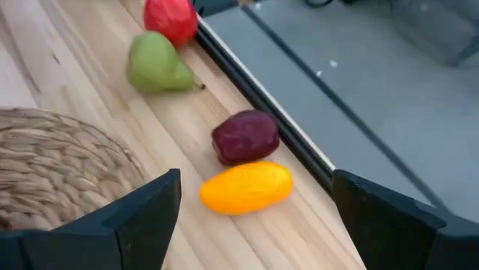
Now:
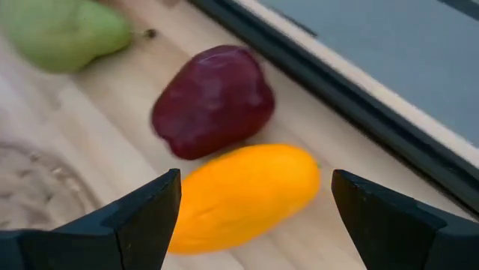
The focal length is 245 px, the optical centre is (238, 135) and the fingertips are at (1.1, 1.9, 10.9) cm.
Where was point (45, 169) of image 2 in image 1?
[118, 147]
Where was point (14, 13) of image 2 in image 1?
[148, 53]
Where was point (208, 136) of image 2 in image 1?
[243, 153]
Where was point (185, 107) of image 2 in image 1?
[235, 135]
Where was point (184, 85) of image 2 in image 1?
[233, 125]
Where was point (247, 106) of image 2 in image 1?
[266, 142]
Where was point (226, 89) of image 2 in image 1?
[259, 132]
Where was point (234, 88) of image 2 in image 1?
[263, 132]
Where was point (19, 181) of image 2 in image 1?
[96, 150]
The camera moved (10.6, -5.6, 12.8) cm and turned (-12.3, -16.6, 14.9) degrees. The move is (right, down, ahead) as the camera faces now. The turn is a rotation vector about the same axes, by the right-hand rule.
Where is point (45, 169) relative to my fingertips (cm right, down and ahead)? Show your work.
Match in image 1: (118, 147)
Lens distortion: small
Without the rotation = (118, 147) rotated by (12.3, 16.6, -14.9) degrees = (196, 115)
Shift in x = 196 - 45 = 151 px
Pixels from centre = 196 - 238 = -42 px
Depth = (focal length * move right - pixels from centre * move ahead) / shift = (245 * 10.6 - (-42) * 12.8) / 151 = (2597 - (-537.6)) / 151 = 3134.6 / 151 = 20.8 cm
Right of the camera ≈ -16.6 cm
Down from the camera ≈ 2.9 cm
From the fingertips = (right, down, depth) - fingertips = (-16.6, 2.9, 20.8) - (1.1, 1.9, 10.9) = (-17.7, 1.0, 9.9) cm
Would closing now pinch that exact spot? no
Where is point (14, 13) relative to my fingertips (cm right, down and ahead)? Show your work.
Match in image 1: (148, 53)
Lens distortion: small
Without the rotation = (148, 53) rotated by (12.3, 16.6, -14.9) degrees = (193, 17)
Shift in x = 193 - 14 = 179 px
Pixels from centre = 193 - 238 = -45 px
Depth = (focal length * move right - pixels from centre * move ahead) / shift = (245 * 10.6 - (-45) * 12.8) / 179 = (2597 - (-576)) / 179 = 3173 / 179 = 17.7 cm
Right of the camera = (x - centre x) * depth / focal length = (14 - 238) * 17.7 / 245 = -16.2 cm
Down from the camera = (y - centre y) * depth / focal length = (13 - 135) * 17.7 / 245 = -8.8 cm
From the fingertips = (right, down, depth) - fingertips = (-16.2, -8.8, 17.7) - (1.1, 1.9, 10.9) = (-17.3, -10.7, 6.8) cm
Would closing now pinch that exact spot? no
